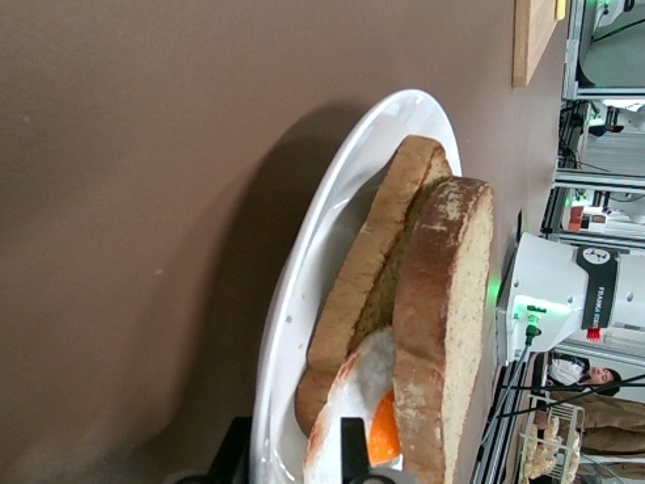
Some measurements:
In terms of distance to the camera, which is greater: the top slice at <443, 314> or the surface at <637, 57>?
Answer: the surface at <637, 57>
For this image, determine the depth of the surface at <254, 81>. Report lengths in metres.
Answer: 0.164 m
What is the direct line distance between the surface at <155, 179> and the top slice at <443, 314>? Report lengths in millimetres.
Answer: 96 mm
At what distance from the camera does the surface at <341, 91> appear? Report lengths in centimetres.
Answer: 21.7 cm
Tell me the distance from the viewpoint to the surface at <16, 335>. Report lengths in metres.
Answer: 0.104 m
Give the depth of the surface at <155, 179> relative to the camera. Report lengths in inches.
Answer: 5.2 in
